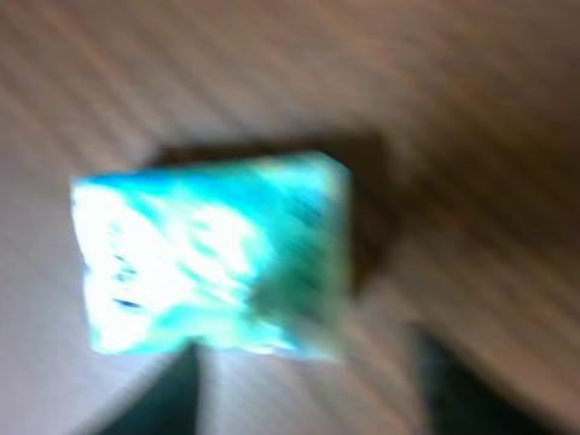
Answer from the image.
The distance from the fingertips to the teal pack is 0.04 m.
